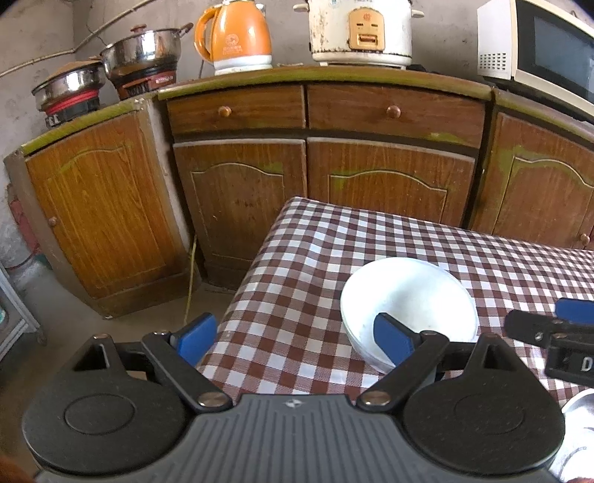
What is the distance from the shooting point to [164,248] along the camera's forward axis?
2.624ft

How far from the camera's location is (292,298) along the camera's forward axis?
313mm

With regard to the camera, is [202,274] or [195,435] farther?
[202,274]

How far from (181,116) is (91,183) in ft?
1.003

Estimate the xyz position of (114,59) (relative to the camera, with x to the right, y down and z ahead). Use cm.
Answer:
(-57.1, -60.8, 56.4)

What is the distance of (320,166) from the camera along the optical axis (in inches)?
22.73

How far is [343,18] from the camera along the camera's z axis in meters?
0.437

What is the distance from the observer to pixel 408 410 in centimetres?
5.4

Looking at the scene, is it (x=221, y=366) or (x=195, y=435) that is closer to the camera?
(x=195, y=435)

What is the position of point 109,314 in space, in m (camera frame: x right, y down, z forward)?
(-0.680, 0.223, 0.827)

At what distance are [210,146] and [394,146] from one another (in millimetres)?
426

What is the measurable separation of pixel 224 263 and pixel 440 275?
2.365ft

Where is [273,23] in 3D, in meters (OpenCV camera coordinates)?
(-0.082, -0.843, 0.755)

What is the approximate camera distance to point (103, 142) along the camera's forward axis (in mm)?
542

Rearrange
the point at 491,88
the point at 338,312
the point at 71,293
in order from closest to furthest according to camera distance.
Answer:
the point at 338,312, the point at 491,88, the point at 71,293

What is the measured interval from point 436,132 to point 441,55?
51.8 cm

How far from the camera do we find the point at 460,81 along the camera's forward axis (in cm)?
37.6

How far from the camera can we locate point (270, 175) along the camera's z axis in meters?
0.623

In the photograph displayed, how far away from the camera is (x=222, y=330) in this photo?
28.6cm

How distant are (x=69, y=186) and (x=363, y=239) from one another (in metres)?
0.743

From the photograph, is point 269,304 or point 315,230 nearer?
point 269,304

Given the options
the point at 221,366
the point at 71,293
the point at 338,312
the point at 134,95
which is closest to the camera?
the point at 221,366

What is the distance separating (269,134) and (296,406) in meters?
0.594
